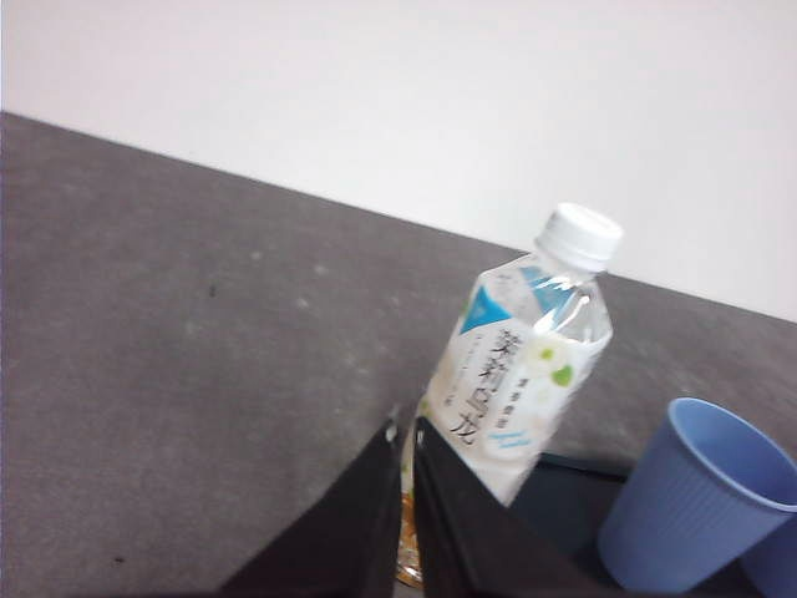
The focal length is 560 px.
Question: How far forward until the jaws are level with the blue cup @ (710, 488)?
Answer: ~0.145 m

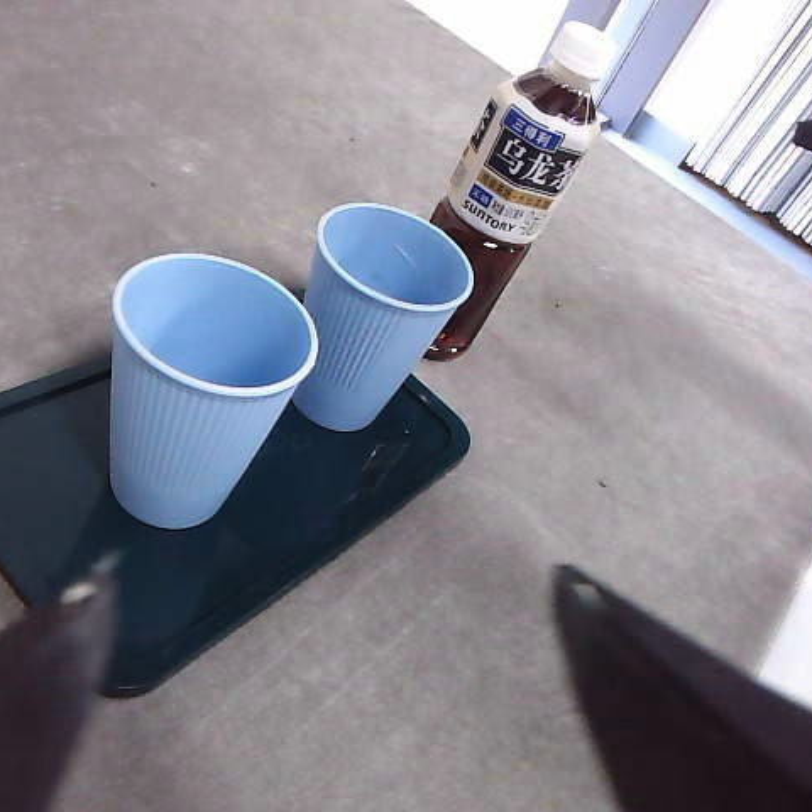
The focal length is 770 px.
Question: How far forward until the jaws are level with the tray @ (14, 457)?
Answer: ~0.234 m

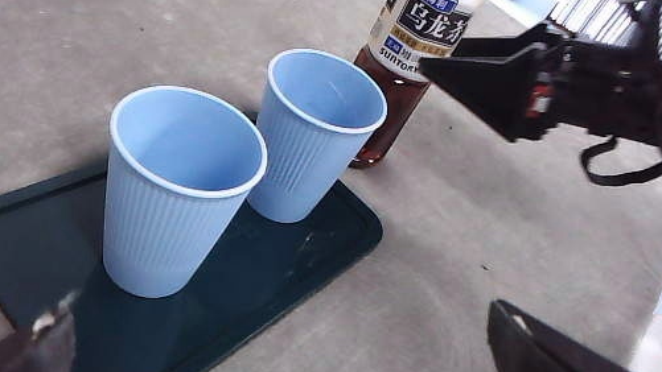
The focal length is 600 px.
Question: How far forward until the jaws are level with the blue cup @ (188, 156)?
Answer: ~0.251 m

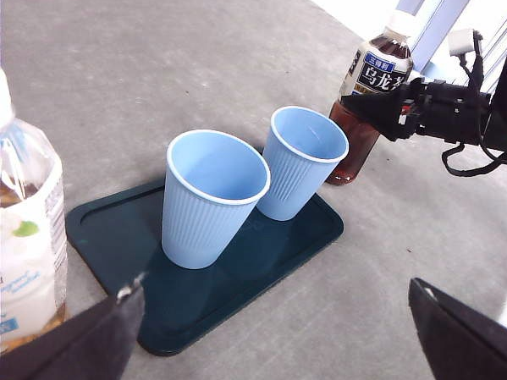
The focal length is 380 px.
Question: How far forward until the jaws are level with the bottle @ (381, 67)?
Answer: ~0.341 m

